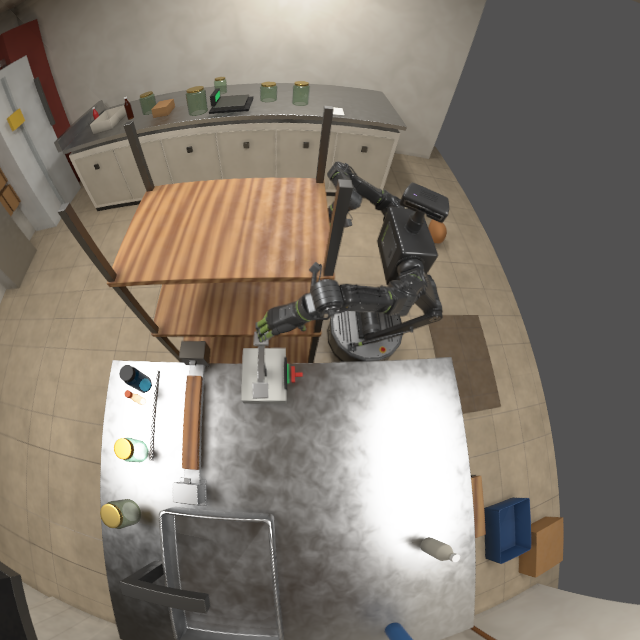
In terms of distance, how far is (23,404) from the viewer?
155.6 centimetres

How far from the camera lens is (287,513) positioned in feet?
2.818

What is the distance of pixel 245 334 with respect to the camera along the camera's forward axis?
1.174 metres

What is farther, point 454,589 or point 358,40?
point 358,40

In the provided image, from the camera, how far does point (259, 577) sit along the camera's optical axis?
721 millimetres

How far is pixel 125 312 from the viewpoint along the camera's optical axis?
2.086 meters

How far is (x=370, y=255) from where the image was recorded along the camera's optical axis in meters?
2.580

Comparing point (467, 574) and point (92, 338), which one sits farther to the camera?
point (92, 338)

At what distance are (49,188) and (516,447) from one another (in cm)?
559.2

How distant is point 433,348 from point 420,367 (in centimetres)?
115.2

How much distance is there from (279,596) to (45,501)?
7.144ft

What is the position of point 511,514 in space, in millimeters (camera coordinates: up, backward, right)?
(-1530, -1585, 1506)

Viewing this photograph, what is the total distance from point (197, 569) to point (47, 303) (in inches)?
112.35

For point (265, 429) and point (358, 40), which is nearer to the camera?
point (265, 429)

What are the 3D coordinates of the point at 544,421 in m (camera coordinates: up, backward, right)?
(-0.912, -1.969, 2.017)

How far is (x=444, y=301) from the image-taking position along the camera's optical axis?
243.1 cm

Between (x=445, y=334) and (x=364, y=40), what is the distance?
10.562 ft

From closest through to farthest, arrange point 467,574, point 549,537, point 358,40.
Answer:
point 467,574 → point 549,537 → point 358,40

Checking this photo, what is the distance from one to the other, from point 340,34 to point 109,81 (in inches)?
109.84

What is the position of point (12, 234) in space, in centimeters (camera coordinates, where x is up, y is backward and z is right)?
(94.7, -183.1, -340.7)

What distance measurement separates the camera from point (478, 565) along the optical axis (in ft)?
4.597

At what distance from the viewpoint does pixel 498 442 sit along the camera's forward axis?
6.150 feet

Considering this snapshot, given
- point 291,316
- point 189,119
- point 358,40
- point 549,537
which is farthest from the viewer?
point 358,40
